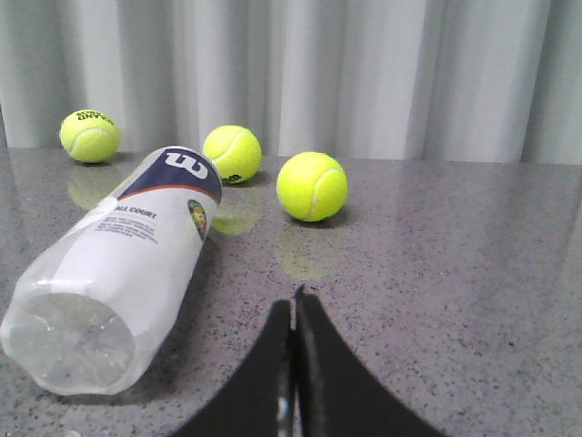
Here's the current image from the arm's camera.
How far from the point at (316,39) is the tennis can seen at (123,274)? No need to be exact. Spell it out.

nineteen inches

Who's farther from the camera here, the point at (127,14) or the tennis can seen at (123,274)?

the point at (127,14)

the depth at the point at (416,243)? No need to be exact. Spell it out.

sixteen inches

